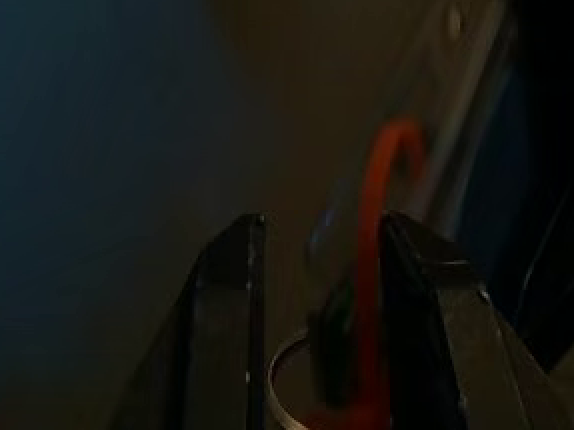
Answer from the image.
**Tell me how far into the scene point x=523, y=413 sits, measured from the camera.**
0.076 m.

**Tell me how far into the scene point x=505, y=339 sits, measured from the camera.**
0.083 m.

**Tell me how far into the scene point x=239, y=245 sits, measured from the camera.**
0.097 m.

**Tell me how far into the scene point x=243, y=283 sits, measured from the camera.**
0.090 m.

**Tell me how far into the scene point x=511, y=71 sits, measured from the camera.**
0.161 m.

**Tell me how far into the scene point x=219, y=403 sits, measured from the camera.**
0.076 m.

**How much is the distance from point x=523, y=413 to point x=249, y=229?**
0.039 m.

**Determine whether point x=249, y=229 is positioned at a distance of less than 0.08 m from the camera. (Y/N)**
N.

